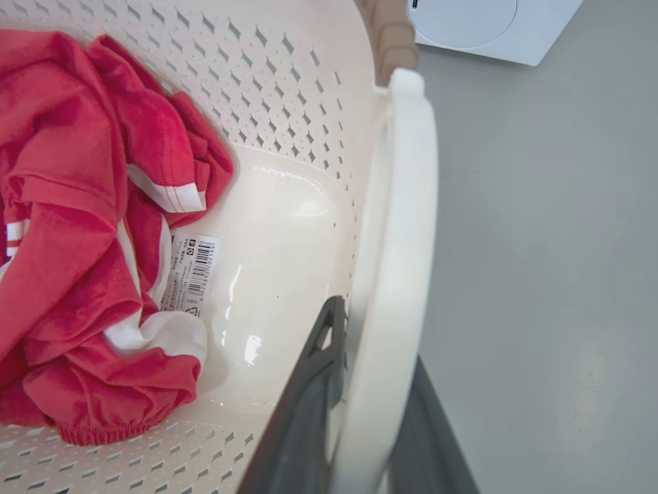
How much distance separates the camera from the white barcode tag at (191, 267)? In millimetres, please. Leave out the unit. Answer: 210
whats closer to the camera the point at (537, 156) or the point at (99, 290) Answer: point at (99, 290)
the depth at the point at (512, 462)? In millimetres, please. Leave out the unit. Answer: 181
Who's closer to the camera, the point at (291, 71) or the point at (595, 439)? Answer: point at (291, 71)
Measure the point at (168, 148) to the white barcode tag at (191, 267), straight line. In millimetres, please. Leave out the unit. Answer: 70
